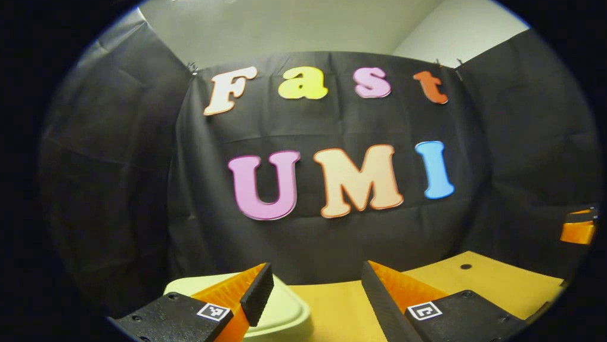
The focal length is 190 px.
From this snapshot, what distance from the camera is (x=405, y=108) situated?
729 millimetres

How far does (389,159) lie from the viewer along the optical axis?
68.8 cm

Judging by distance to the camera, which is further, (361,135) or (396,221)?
(361,135)

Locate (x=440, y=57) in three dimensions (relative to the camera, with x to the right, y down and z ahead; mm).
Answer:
(886, -892, 775)

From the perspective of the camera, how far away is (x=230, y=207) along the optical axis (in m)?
0.706

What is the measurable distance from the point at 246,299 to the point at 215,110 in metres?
0.906

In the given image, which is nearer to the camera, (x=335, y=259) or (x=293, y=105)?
(x=335, y=259)

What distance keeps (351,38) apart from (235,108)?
4.980 ft

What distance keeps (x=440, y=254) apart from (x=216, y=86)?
1.430 metres

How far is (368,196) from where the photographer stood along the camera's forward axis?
670 millimetres

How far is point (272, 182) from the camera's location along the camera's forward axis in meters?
0.706

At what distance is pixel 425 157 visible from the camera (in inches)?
26.28

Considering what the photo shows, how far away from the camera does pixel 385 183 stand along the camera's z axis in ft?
2.201

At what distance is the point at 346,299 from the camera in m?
0.479

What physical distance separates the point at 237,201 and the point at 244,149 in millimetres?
237

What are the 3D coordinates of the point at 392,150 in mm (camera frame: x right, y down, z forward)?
(354, -99, 695)

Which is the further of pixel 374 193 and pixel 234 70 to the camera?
pixel 234 70

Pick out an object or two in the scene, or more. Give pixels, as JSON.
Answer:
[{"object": "pale green desktop bin", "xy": [279, 326]}]
